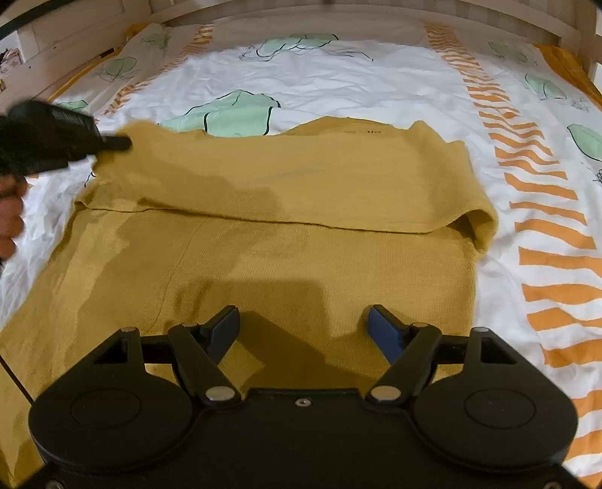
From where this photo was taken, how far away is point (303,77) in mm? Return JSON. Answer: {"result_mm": 424}
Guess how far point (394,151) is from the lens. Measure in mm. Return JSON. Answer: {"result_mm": 246}
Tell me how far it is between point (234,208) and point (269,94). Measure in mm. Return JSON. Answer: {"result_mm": 279}
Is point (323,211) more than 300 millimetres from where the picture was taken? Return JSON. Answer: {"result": false}
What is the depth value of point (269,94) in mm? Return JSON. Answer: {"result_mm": 399}
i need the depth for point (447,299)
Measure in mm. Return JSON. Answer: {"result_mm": 150}
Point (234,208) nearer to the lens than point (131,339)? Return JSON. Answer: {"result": false}
